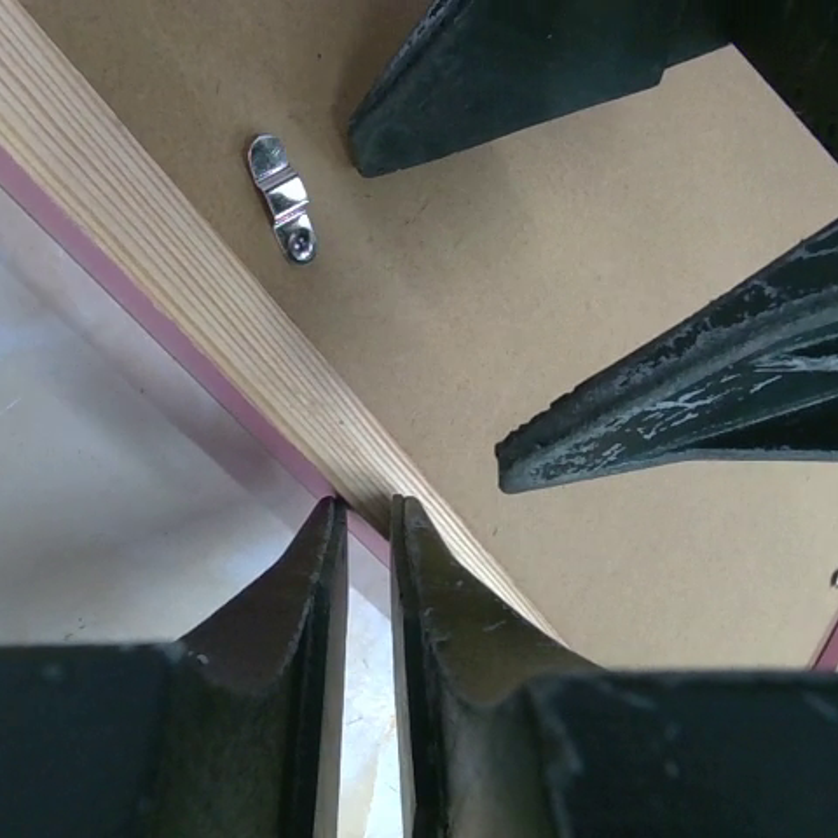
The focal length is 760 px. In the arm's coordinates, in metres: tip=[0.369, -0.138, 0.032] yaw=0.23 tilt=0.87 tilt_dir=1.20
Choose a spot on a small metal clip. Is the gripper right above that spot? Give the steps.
Small metal clip: at (276, 178)
Going straight down, the gripper lands at: (368, 516)
Gap right in the image ≈ -0.016 m
Gap up in the image ≈ 0.063 m
Image right, in the arm's axes = (cos(yaw), sin(yaw)) = (cos(0.23), sin(0.23)) = (0.974, 0.228)
Image up, in the arm's axes = (-sin(yaw), cos(yaw)) = (-0.228, 0.974)
Move = gap right × image right + gap up × image up = -0.016 × (0.974, 0.228) + 0.063 × (-0.228, 0.974) = (-0.030, 0.058) m
Goal = tip + move = (0.369, -0.138) + (-0.030, 0.058) = (0.339, -0.080) m
Length of the move = √((-0.030)² + 0.058²) = 0.065 m
Lined up (within 0.02 m)? 0.065 ≥ 0.02, so no
